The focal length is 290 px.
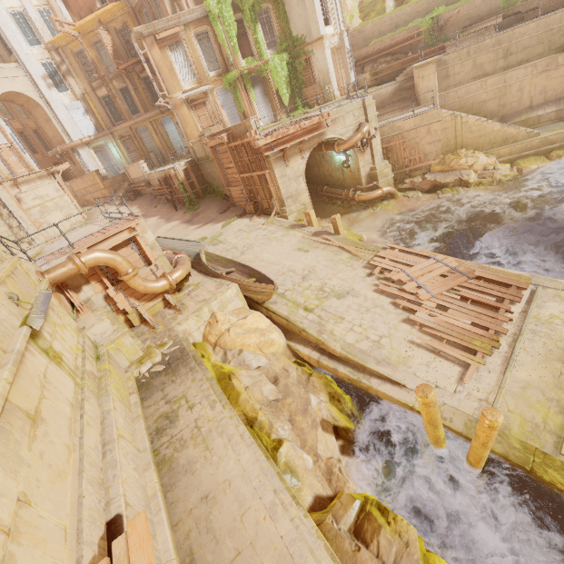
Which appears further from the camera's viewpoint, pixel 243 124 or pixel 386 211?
pixel 386 211

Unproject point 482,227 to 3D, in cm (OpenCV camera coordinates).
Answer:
(1056, -287, 1517)

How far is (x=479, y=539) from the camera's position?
614cm

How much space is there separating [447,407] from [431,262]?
607cm

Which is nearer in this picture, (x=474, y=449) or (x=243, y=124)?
(x=474, y=449)

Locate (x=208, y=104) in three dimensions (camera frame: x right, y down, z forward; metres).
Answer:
(-6.26, -15.12, 24.71)

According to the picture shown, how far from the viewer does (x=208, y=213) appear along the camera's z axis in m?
21.0

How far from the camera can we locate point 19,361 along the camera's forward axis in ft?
13.9

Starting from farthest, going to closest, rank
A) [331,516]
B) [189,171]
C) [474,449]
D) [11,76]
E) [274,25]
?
1. [11,76]
2. [274,25]
3. [189,171]
4. [474,449]
5. [331,516]

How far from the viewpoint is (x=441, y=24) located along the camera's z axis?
2269 cm

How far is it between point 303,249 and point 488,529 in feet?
37.0

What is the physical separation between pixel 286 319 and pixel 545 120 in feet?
72.8

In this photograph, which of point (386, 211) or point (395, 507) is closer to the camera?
point (395, 507)

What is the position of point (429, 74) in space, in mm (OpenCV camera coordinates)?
(9464, -13373, 18480)

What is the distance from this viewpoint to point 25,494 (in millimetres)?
3150

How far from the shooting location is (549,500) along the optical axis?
6121mm

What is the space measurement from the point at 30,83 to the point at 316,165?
2833cm

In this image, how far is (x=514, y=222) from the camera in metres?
14.6

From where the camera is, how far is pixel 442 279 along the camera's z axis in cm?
1076

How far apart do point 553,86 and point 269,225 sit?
20027 millimetres

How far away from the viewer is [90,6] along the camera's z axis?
27.9 metres

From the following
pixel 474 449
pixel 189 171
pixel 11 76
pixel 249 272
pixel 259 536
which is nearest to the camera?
pixel 259 536

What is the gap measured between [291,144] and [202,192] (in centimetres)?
911
